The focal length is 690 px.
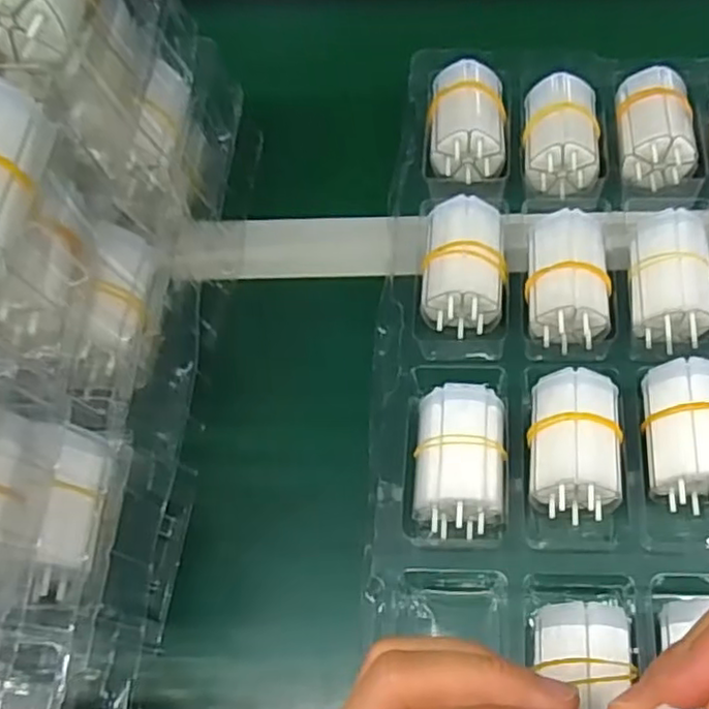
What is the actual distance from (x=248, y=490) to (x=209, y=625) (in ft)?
0.228

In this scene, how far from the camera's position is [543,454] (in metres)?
0.283

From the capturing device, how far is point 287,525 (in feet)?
1.204

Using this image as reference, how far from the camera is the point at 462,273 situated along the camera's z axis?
0.332 m

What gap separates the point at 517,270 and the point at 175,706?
25.8cm

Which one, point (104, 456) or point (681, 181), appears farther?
point (681, 181)

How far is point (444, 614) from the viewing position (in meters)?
0.282

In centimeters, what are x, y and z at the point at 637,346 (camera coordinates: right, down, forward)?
(14.0, -0.4, 32.4)

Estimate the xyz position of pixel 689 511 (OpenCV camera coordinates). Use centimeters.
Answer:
(14.9, 6.9, 27.8)

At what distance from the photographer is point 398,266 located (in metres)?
0.361

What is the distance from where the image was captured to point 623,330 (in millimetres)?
315

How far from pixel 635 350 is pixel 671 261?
0.044 m

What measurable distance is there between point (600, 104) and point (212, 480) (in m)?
0.287

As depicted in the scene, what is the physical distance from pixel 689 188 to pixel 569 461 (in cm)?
18.1

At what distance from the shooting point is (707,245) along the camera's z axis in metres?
0.325

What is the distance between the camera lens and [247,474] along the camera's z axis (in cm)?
35.9

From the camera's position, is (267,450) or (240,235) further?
(240,235)

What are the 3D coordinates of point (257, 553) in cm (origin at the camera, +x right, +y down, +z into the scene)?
(-4.8, 10.3, 35.2)

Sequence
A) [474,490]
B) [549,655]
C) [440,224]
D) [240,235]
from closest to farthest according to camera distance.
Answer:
1. [549,655]
2. [474,490]
3. [440,224]
4. [240,235]

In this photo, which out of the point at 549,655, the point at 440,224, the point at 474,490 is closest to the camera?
the point at 549,655

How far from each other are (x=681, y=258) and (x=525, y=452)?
12.1 cm

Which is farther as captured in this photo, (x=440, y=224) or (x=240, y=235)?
(x=240, y=235)

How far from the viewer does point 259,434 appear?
1.216 ft
